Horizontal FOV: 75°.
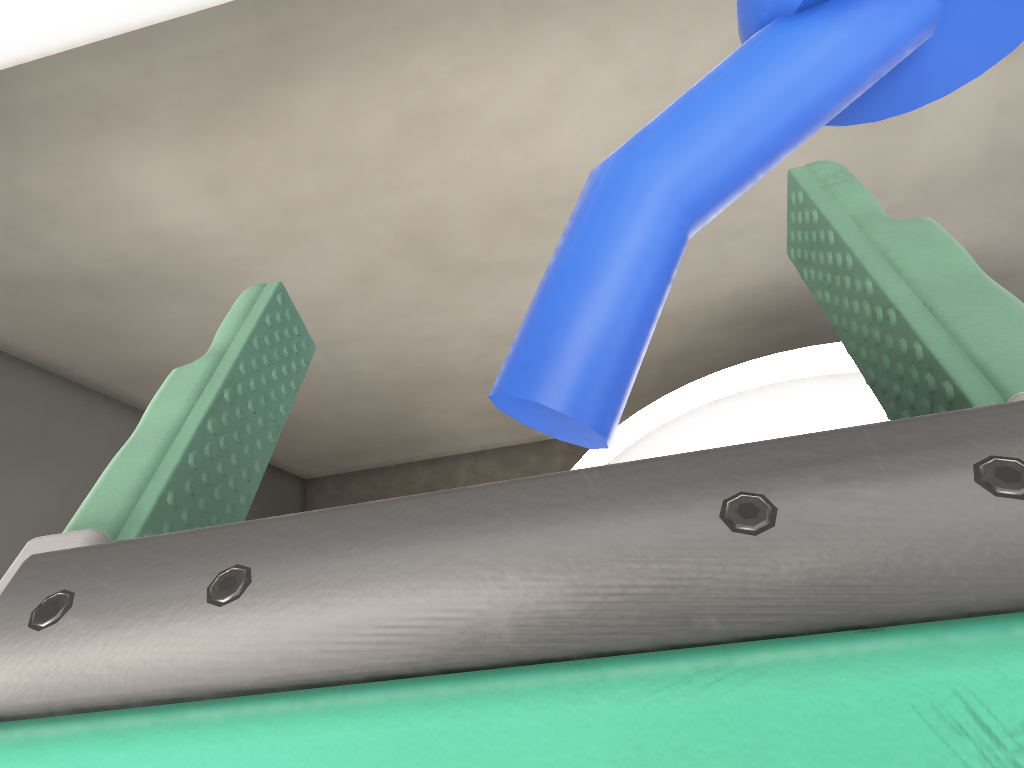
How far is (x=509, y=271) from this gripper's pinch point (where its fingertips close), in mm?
843

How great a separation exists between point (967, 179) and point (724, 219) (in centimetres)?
31.6

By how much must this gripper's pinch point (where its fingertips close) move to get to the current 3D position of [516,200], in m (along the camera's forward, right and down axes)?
(0.678, 0.002, -0.200)

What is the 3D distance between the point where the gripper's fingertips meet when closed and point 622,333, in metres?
0.055

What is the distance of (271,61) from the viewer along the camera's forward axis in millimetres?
605

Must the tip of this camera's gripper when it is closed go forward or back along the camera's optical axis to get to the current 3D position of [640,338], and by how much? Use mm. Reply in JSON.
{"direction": "forward", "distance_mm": 50}

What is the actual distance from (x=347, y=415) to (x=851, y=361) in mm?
995

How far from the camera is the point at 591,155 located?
2.514ft

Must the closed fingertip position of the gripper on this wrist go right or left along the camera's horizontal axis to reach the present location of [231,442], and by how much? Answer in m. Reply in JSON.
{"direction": "left", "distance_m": 0.055}

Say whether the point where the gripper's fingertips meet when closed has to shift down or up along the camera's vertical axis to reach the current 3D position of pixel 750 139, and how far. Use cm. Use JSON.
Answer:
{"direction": "up", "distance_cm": 5.0}

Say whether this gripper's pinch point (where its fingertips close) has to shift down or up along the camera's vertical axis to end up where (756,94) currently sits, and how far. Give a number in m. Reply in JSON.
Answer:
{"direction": "up", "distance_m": 0.063}

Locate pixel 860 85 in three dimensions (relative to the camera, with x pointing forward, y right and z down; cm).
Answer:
(22.1, 11.5, -9.8)

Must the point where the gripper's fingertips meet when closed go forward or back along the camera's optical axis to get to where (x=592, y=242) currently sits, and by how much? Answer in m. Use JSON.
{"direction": "forward", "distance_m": 0.051}

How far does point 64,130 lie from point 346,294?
1.334 ft

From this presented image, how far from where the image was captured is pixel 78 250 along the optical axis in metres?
0.831

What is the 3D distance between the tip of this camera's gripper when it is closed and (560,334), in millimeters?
45

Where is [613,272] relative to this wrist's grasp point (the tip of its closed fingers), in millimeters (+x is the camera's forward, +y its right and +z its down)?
(47, 26, -6)

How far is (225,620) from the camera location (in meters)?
0.064

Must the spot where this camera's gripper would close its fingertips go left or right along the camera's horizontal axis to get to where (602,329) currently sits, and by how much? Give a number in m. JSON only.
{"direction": "right", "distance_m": 0.022}

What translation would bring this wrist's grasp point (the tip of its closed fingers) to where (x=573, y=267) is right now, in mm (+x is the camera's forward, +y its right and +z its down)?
(51, 15, -9)
